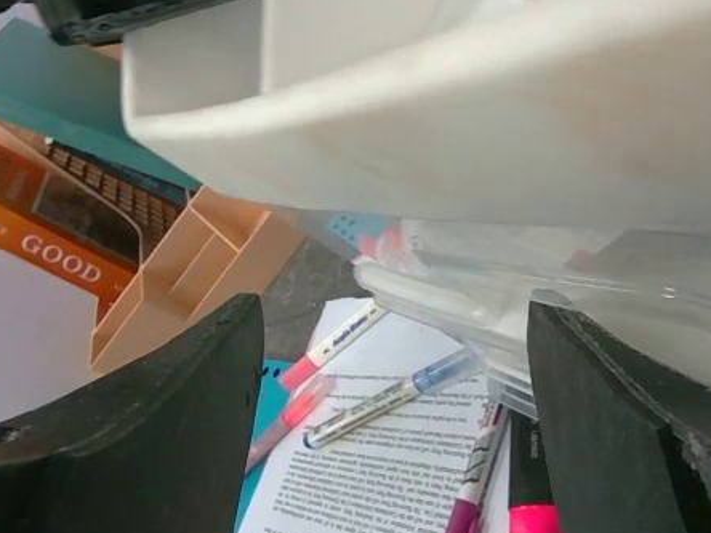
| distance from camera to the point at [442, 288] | 0.20m |
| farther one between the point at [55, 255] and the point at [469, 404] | the point at [55, 255] |
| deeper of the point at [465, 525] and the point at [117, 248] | the point at [117, 248] |
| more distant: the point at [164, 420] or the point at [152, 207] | the point at [152, 207] |
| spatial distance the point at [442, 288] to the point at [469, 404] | 0.18m |
